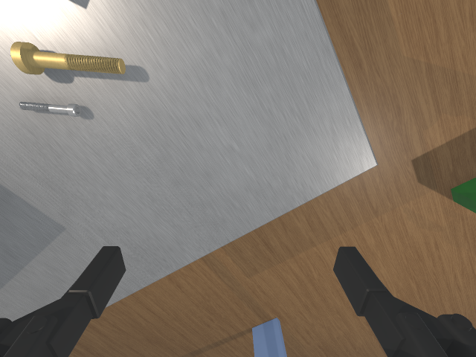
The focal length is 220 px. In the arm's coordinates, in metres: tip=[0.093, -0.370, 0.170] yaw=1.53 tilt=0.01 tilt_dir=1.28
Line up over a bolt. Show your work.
Bolt: at (52, 108)
Where the gripper would land: (230, 172)
Error right in the image ≈ -0.132 m
Error up in the image ≈ 0.054 m
Image right, in the arm's axes = (cos(yaw), sin(yaw)) = (cos(1.53), sin(1.53)) = (0.041, 0.999)
Image up, in the arm's axes = (-sin(yaw), cos(yaw)) = (-0.999, 0.041)
Move = error right × image right + error up × image up = -0.132 × (0.041, 0.999) + 0.054 × (-0.999, 0.041) = (-0.059, -0.130) m
Goal = tip + move = (0.093, -0.370) + (-0.059, -0.130) = (0.034, -0.500) m
Distance to move = √((-0.059)² + (-0.130)²) = 0.143 m
Lined up to begin with (within 0.02 m)? 0.143 ≥ 0.02, so no
